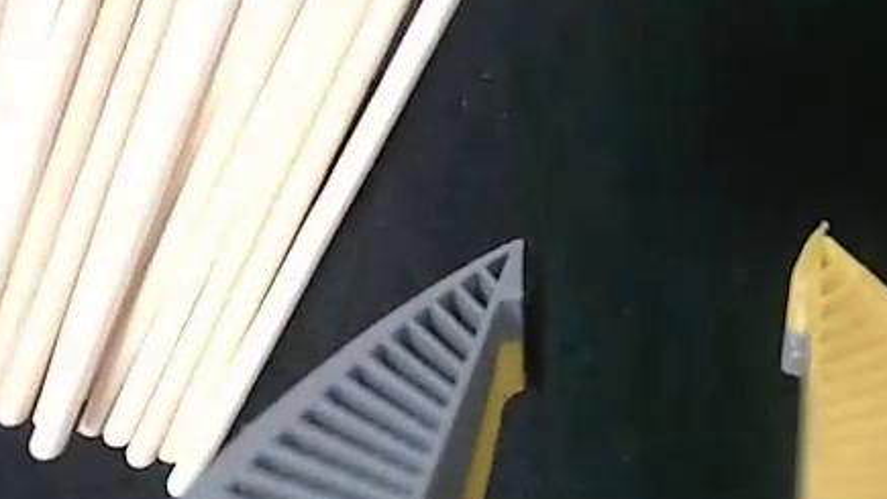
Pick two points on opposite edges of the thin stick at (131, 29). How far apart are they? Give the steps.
Physical size ≈ 1.2 cm
Edges: (97, 17), (159, 39)
Size in pixels = √((159 - 97)² + (39 - 17)²) = 66 px
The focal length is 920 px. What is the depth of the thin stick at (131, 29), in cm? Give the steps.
Depth = focal length × physical size / size in pixels = 920 × 1.2 / 66 = 16.7 cm
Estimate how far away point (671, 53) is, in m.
0.166
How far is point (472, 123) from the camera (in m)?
0.170
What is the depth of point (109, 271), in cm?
17.2
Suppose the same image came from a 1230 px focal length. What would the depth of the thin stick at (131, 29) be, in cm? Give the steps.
Depth = focal length × physical size / size in pixels = 1230 × 1.2 / 66 = 22.4 cm
